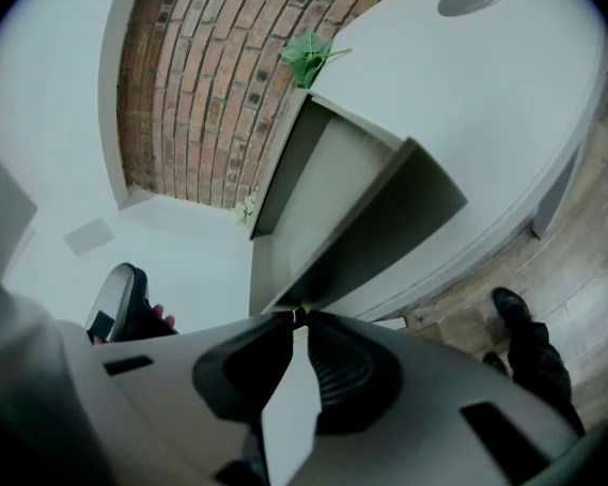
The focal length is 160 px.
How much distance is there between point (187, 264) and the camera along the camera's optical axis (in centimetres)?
63.5

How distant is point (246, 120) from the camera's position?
449 mm

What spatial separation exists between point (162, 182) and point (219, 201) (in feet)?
0.95

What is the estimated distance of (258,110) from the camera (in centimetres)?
43.0

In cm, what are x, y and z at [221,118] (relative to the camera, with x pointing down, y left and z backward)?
(-42.9, 28.5, -42.8)

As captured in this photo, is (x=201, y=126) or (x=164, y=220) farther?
(x=164, y=220)

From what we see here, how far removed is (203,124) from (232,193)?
313 mm

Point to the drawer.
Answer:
[348, 185]

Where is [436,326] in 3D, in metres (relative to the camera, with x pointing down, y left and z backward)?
(0.376, -0.580, -0.559)

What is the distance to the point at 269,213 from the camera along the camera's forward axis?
24.7 cm

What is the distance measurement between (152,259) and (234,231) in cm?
42.0

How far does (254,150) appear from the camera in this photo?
536 millimetres

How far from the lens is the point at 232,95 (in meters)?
0.38

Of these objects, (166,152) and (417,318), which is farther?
(417,318)

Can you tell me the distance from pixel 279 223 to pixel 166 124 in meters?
0.63

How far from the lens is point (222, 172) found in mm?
587

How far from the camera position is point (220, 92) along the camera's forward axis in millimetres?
362

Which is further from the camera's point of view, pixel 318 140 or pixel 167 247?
pixel 167 247
